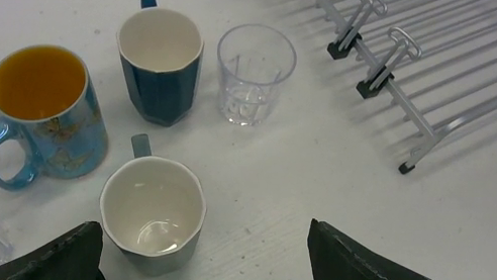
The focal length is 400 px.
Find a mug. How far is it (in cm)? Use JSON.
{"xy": [40, 89], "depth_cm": 37.5}
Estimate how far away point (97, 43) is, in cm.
50.5
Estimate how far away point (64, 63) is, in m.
0.363
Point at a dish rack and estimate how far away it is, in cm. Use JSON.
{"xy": [440, 16], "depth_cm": 58.9}
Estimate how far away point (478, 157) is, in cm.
48.8
